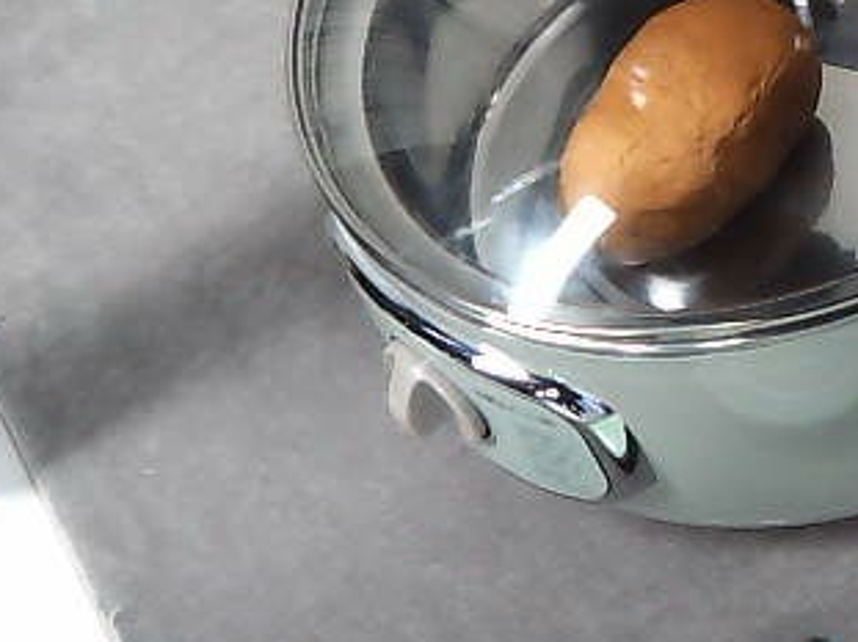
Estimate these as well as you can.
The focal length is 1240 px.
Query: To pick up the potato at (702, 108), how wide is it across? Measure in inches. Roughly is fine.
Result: My estimate is 3 inches.
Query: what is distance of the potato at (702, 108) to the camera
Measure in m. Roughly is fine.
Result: Approximately 0.36 meters.
